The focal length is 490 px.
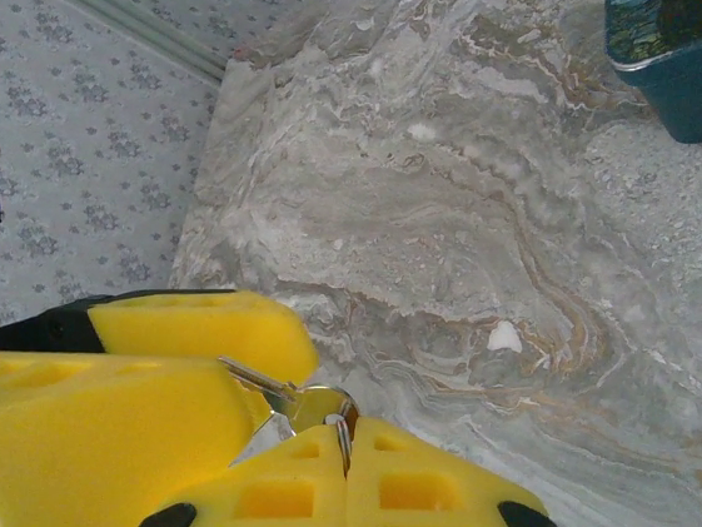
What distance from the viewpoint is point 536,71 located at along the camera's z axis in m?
0.314

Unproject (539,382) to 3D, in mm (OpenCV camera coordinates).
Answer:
(98, 62, 256)

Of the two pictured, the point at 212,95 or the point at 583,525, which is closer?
the point at 583,525

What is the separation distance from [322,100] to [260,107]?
0.455ft

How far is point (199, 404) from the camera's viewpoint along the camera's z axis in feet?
0.308

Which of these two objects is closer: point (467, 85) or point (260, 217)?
point (467, 85)

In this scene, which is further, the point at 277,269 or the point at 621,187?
the point at 277,269

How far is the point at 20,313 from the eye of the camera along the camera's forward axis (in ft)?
1.957

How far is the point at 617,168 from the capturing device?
257mm

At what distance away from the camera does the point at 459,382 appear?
29.1 centimetres

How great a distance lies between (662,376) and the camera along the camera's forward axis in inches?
8.53

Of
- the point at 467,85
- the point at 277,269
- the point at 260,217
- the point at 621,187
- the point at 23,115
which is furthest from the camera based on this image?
the point at 23,115

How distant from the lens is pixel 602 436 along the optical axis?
227mm

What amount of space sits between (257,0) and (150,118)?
237mm

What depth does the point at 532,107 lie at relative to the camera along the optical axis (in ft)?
1.009

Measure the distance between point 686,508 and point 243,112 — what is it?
610 millimetres

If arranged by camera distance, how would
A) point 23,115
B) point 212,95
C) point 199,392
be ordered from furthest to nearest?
point 212,95 → point 23,115 → point 199,392

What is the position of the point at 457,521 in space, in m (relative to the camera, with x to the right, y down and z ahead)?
(0.013, 0.032, 0.060)

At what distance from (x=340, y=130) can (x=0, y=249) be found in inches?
17.84

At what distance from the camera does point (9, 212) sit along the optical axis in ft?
1.958

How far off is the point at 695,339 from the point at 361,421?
0.189m

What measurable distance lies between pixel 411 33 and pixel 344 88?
0.085 meters

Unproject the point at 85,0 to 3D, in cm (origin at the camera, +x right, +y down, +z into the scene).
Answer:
(-36.3, -35.9, 65.4)
